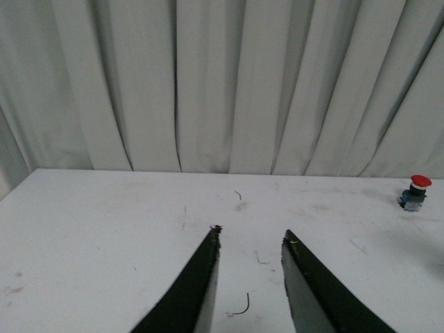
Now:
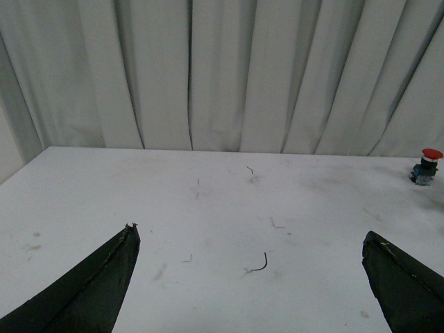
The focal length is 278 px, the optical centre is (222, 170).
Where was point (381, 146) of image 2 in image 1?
[372, 168]
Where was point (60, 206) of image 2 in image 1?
[44, 240]
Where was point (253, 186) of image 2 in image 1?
[240, 214]
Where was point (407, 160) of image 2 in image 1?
[397, 181]
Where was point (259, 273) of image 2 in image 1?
[241, 318]
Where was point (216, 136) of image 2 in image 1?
[204, 159]
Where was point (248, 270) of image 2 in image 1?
[229, 314]
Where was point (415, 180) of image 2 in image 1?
[403, 206]
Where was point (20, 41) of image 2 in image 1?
[0, 70]
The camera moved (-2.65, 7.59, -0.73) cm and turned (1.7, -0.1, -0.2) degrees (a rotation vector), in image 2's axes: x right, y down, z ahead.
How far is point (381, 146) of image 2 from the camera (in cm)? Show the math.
Same point in image 1: (372, 168)
Lens distortion: small
Corrected for the turn = (372, 168) rotated by (-1.7, 0.1, 0.2) degrees = (373, 177)
Shift in y = 177 − 146 = 31 px
Pixels from centre = 177 − 170 = 7 px
Depth = (focal length × move down − pixels from centre × move ahead) / shift = (278 × 7.59 − 7 × (-0.73)) / 31 = (2110.02 − (-5.11)) / 31 = 2115.13 / 31 = 68.2 cm
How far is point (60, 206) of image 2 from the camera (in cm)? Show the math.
Same point in image 1: (44, 240)
Lens distortion: small
Corrected for the turn = (44, 240) rotated by (-1.7, 0.1, 0.2) degrees = (43, 248)
Shift in y = 248 − 206 = 42 px
Pixels from centre = 248 − 170 = 78 px
Depth = (focal length × move down − pixels from centre × move ahead) / shift = (278 × 7.59 − 78 × (-0.73)) / 42 = (2110.02 − (-56.94)) / 42 = 2166.96 / 42 = 51.6 cm
